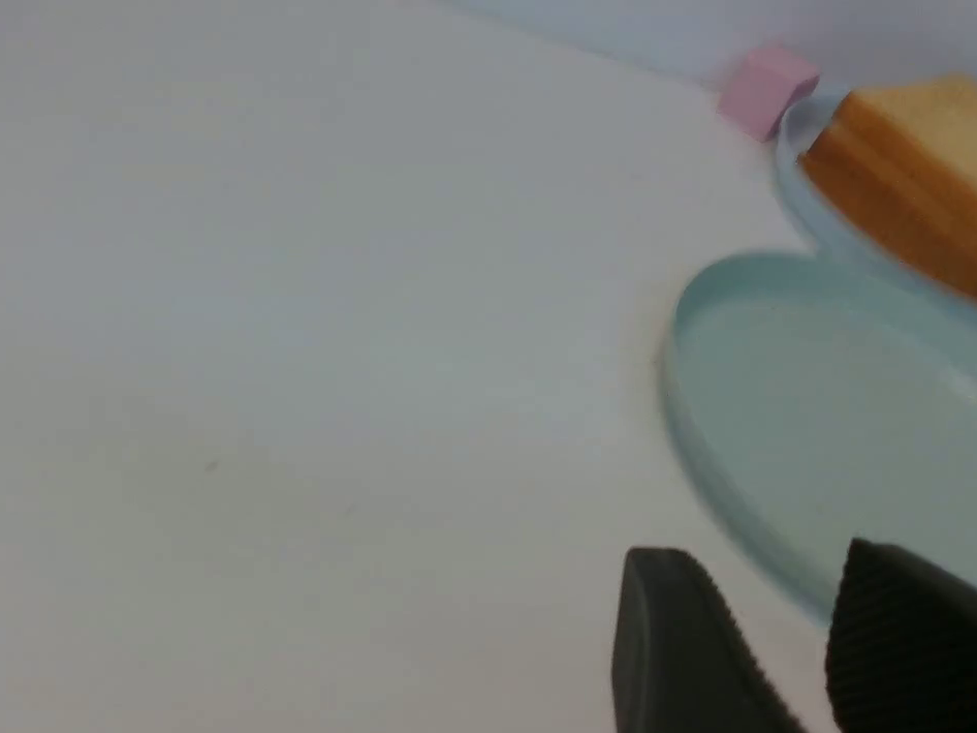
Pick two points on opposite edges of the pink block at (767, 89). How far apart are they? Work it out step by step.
Actual size ≈ 3.4 cm
Opposite edges: (739, 68), (789, 106)
Apparent size = √((789 − 739)² + (106 − 68)²) = 63 px
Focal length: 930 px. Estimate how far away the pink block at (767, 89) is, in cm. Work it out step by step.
Depth = focal length × actual size / apparent size = 930 × 3.4 / 63 = 50.2 cm
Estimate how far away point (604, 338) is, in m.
0.35
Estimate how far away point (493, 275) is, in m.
0.36
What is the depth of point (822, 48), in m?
0.54
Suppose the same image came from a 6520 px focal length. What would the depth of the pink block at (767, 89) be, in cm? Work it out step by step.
Depth = focal length × actual size / apparent size = 6520 × 3.4 / 63 = 351.9 cm
